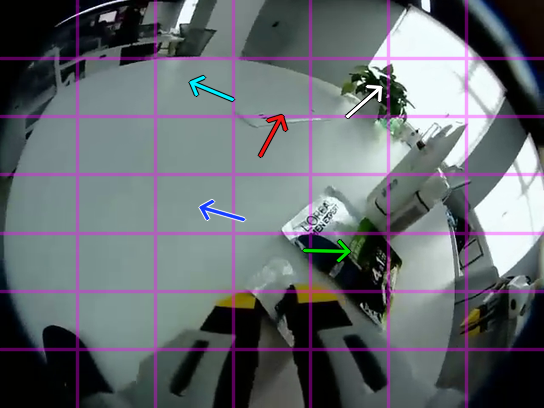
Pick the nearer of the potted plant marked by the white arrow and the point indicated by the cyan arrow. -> Closer: the point indicated by the cyan arrow
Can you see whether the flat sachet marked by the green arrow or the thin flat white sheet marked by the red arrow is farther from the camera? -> The thin flat white sheet is more distant.
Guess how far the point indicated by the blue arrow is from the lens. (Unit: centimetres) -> The point indicated by the blue arrow sits about 14.9 centimeters away.
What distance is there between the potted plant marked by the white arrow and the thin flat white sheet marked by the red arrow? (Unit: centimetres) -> I get 79.0 centimeters.
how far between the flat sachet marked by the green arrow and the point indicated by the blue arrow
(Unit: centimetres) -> approx 15.3 centimeters
